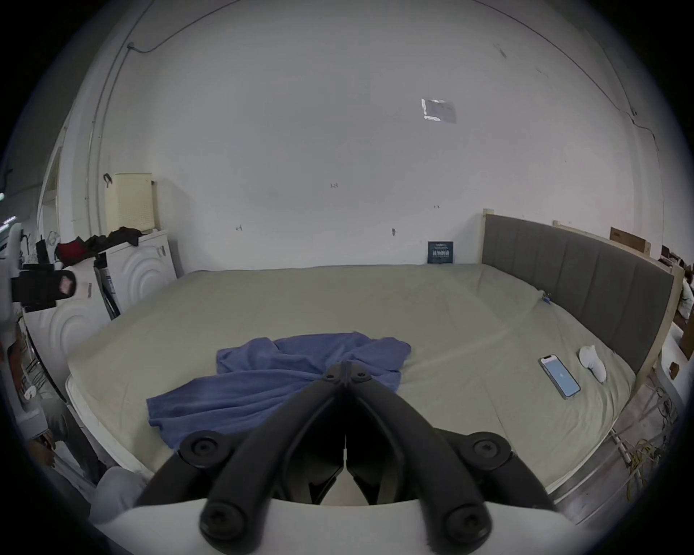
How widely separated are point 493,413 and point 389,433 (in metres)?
0.397

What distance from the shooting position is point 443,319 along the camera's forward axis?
589mm

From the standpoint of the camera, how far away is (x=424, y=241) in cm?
124.1

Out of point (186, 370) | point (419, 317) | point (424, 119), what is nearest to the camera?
point (186, 370)

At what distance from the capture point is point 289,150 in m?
1.026

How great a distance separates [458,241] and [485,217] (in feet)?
1.004

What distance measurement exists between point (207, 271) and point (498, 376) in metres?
1.610

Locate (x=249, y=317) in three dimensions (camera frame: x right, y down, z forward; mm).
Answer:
(-335, 135, 649)

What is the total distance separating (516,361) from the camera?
1.220ft

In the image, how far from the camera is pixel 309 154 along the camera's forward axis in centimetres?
104.2

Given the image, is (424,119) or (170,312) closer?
(170,312)

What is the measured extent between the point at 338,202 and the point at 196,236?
3.316 ft

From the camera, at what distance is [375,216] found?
1.181 meters

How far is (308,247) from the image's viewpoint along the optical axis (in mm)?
1227

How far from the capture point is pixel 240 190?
1089mm

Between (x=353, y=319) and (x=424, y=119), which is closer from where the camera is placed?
(x=353, y=319)

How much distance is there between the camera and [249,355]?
17.91 inches

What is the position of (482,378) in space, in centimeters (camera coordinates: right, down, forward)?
(30.2, 22.3, 35.8)

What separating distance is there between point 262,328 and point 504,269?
3.478 feet

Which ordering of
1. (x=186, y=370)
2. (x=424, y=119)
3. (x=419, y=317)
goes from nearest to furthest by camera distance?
(x=186, y=370) < (x=419, y=317) < (x=424, y=119)

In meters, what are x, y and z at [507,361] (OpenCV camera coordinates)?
(0.397, 0.208, 0.380)

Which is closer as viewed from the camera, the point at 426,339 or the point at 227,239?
the point at 426,339

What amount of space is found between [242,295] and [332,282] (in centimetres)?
41.6
